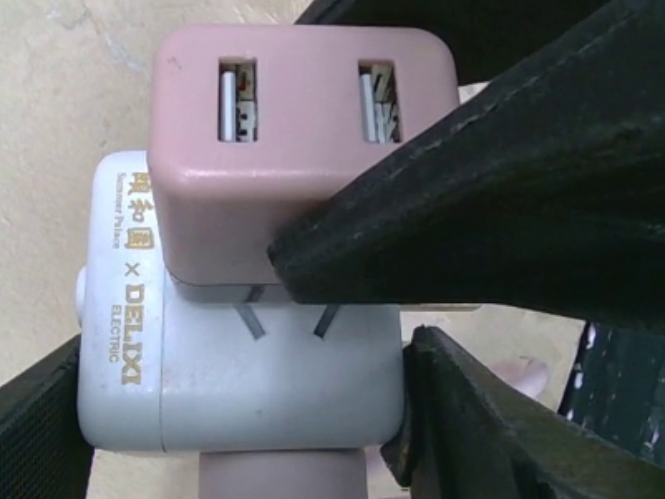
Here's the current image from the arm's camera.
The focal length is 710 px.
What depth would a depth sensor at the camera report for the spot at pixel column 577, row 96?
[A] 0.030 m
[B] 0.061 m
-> B
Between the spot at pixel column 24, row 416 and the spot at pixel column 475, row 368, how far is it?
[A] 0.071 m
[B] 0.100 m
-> A
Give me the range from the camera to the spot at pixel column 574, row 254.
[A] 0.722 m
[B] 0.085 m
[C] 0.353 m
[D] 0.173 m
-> B
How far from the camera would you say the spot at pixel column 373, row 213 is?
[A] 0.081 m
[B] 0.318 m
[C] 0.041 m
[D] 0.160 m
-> A
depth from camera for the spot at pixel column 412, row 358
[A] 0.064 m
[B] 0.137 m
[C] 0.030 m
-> B
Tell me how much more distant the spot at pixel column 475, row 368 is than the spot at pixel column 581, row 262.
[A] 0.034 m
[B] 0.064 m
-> A
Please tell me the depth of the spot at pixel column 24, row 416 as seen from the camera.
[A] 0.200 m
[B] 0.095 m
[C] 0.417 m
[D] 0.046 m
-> B
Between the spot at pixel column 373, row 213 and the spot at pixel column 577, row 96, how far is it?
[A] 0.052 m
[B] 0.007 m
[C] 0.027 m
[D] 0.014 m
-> C
